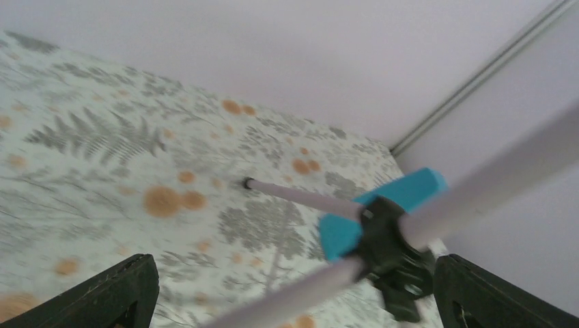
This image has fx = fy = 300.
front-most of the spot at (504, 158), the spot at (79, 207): The spot at (504, 158).
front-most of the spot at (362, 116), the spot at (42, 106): The spot at (42, 106).
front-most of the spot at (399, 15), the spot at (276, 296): The spot at (276, 296).
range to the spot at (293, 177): 55.2 centimeters.
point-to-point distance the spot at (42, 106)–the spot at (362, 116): 63.8 centimeters.
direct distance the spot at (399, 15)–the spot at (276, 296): 56.9 centimeters.
